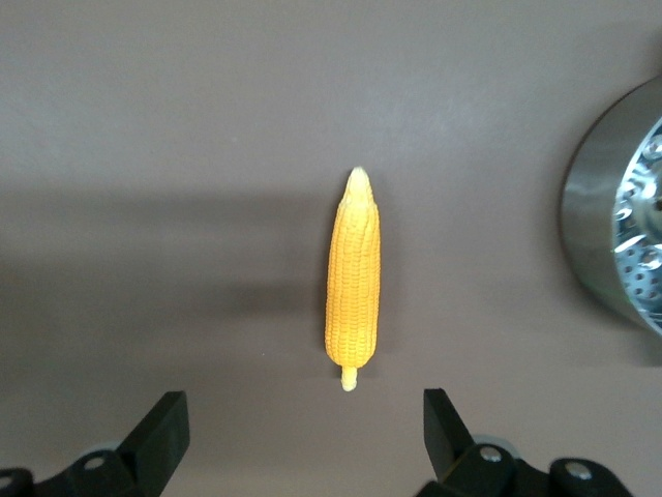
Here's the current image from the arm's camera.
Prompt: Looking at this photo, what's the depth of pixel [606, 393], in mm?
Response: 400mm

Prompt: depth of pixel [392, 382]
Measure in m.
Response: 0.402m

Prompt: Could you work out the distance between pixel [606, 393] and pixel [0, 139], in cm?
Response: 62.6cm

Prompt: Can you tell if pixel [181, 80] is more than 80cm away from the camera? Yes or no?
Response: no

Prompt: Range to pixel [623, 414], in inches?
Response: 15.9in

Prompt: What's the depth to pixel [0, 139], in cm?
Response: 35.6cm

